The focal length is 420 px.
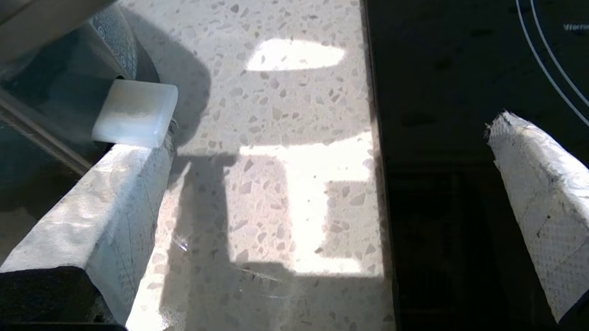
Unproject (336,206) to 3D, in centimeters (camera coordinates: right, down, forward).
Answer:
(1.5, 1.4, 14.9)

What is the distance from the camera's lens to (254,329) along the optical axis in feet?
0.44

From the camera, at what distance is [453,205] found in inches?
5.67

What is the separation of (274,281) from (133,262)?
5.7cm

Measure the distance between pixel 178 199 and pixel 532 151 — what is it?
11.6 centimetres

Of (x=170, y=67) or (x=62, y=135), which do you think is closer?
(x=62, y=135)

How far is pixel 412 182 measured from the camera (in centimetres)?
14.8

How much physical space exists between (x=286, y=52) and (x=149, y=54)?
6.1cm

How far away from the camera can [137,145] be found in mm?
107

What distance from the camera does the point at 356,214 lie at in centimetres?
14.7

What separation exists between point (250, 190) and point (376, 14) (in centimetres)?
9.5

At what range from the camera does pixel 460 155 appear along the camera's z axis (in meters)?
0.15

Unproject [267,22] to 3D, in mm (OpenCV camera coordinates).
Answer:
(-12, -65, 186)

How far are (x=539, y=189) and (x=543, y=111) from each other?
71mm

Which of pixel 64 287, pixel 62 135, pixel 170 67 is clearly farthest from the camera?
pixel 170 67

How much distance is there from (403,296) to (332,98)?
79 mm

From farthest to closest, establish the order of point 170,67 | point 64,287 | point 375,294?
point 170,67 > point 375,294 > point 64,287

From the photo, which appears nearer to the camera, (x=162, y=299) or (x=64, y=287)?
(x=64, y=287)

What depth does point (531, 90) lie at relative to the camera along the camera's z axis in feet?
0.53

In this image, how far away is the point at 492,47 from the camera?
171 millimetres

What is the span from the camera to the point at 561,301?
90mm

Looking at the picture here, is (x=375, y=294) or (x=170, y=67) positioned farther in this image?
(x=170, y=67)

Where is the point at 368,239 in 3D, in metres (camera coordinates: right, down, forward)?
(0.025, 0.025, 0.143)
